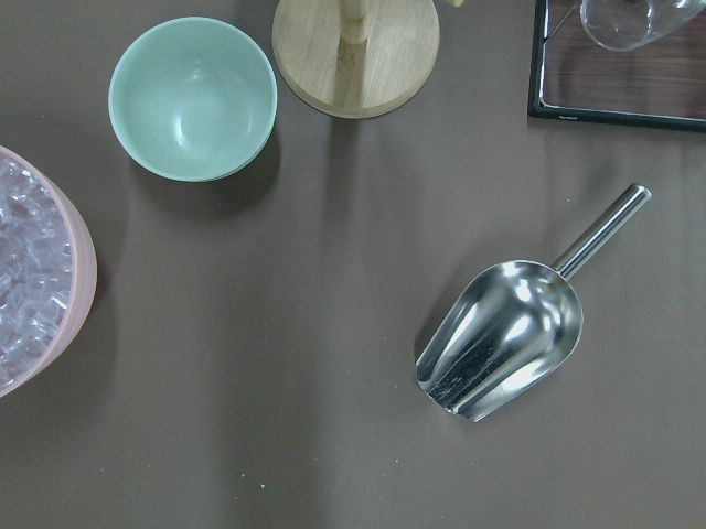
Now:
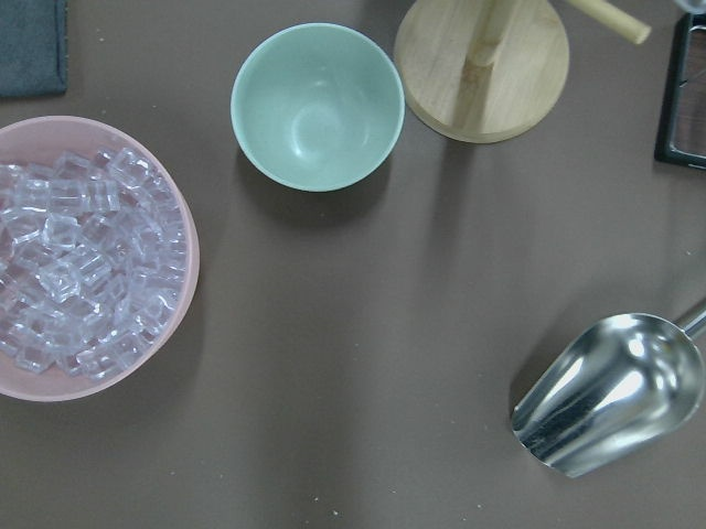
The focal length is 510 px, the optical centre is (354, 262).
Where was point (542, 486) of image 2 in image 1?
[455, 434]
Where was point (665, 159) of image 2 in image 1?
[537, 114]
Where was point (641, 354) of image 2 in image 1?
[528, 298]
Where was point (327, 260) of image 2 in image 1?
[229, 247]
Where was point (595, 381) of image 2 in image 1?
[488, 327]
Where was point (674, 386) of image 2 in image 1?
[559, 323]
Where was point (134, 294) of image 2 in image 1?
[33, 301]
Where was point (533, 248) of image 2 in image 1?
[423, 212]
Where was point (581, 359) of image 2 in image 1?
[474, 307]
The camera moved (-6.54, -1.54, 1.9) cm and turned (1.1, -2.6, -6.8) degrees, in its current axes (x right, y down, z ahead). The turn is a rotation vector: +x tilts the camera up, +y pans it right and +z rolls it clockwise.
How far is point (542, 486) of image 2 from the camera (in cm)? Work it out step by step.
Match in image 1: (455, 434)
Lens distortion: small
With the camera's turn undone = (455, 434) rotated by (-1.1, 2.6, 6.8) degrees = (458, 459)
Parallax in x = 458 - 542 = -84 px
Pixels from centre = 458 - 354 = 104 px
Depth = (focal length * move right - pixels from centre * move ahead) / parallax = (510 * (-6.54) - 104 * 1.9) / (-84) = (-3335.4 - 197.6) / (-84) = -3533 / (-84) = 42.1 cm
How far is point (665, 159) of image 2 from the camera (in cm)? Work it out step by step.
Match in image 1: (537, 114)
Lens distortion: small
With the camera's turn undone = (537, 114) rotated by (-1.1, 2.6, 6.8) degrees = (579, 146)
Parallax in x = 579 - 665 = -86 px
Pixels from centre = 579 - 354 = 225 px
Depth = (focal length * move right - pixels from centre * move ahead) / parallax = (510 * (-6.54) - 225 * 1.9) / (-86) = (-3335.4 - 427.5) / (-86) = -3762.9 / (-86) = 43.8 cm
